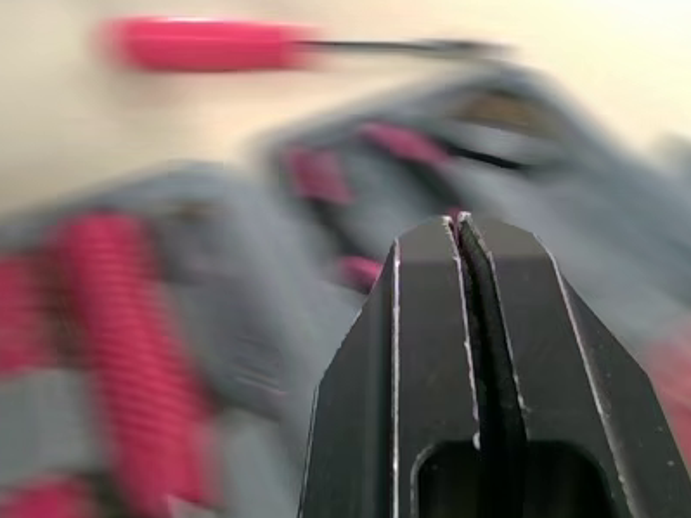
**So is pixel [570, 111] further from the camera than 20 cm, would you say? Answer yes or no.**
yes

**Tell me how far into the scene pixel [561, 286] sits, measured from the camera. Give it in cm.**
About 7.2 cm from the camera.

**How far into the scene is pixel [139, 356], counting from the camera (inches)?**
7.6 in, roughly.

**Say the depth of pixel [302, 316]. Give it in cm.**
Looks like 20.0 cm.

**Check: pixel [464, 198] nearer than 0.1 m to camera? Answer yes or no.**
no

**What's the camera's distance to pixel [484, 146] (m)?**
The camera is 0.250 m from pixel [484, 146].

